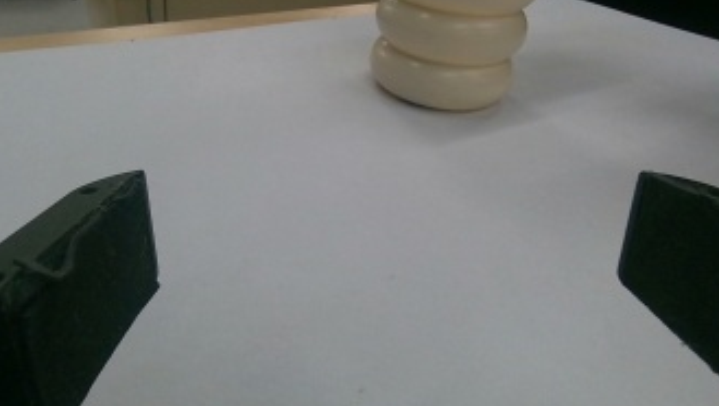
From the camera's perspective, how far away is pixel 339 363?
0.17 meters

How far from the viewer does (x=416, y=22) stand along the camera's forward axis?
0.30 meters

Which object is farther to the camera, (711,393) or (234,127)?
(234,127)

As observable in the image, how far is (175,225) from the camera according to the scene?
209 mm

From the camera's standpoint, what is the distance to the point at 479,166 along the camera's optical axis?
278mm

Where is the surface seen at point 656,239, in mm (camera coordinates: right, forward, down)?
(53, 88, 6)

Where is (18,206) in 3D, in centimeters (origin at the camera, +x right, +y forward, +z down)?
(-15.4, 20.6, 0.2)

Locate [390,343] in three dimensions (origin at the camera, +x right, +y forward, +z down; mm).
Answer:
(11, 174, 51)

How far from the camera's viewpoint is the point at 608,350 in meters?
0.18

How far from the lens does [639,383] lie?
175mm

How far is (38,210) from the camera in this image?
0.21m

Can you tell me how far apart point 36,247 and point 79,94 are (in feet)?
0.93

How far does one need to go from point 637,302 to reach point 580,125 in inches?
6.52

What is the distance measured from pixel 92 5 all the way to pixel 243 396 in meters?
1.88

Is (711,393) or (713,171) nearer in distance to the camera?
(711,393)

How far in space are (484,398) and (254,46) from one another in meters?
0.33

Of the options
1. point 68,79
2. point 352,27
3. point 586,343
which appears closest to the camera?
point 586,343

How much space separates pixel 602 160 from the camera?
30.0 cm

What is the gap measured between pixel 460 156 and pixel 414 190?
0.05 m

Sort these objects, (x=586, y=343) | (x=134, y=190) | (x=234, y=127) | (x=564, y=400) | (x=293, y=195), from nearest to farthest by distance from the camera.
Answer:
(x=134, y=190)
(x=564, y=400)
(x=586, y=343)
(x=293, y=195)
(x=234, y=127)

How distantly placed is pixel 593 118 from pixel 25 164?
360 mm

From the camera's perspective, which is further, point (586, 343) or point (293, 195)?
point (293, 195)

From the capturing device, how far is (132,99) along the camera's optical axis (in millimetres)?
297
